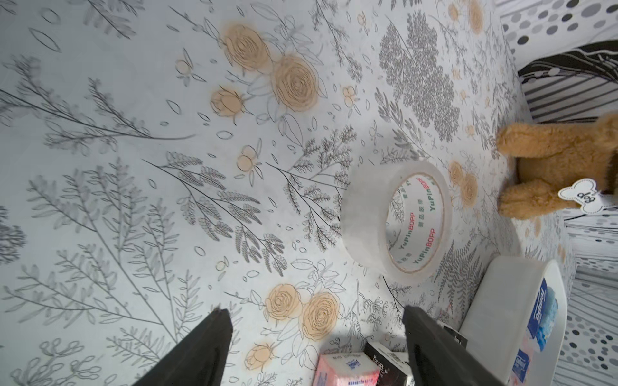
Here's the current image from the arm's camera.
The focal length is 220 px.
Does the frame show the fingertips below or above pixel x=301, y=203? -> below
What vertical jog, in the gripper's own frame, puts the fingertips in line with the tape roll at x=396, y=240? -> down: 5.9 cm
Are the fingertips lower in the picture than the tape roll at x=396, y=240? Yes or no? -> yes
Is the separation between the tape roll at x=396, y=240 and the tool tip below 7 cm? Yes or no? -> no
